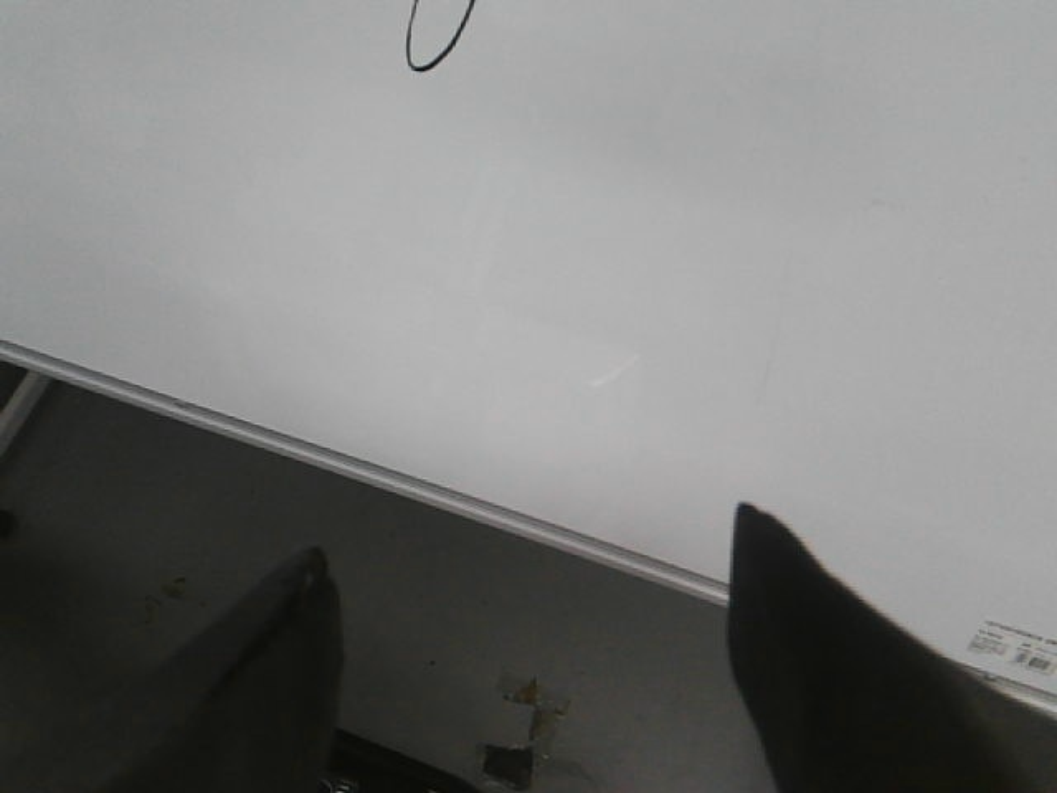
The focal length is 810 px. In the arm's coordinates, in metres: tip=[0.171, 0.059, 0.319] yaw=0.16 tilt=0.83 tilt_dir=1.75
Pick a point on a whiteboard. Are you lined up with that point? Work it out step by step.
Whiteboard: pixel (625, 273)
Spot straight below the gripper: (567, 773)
Offset right in the picture: about 0.039 m
Offset up in the picture: about 0.202 m
Picture right, in the arm's axes = (cos(yaw), sin(yaw)) = (cos(0.16), sin(0.16)) = (0.987, 0.159)
Picture up, in the arm's axes = (-sin(yaw), cos(yaw)) = (-0.159, 0.987)
Move = offset right * picture right + offset up * picture up = 0.039 * (0.987, 0.159) + 0.202 * (-0.159, 0.987) = (0.006, 0.206) m
New position = tip + move = (0.171, 0.059) + (0.006, 0.206) = (0.177, 0.265) m
Distance to move = sqrt(0.006^2 + 0.206^2) = 0.206 m
Lined up (within 0.02 m)? 0.206 >= 0.02, so no
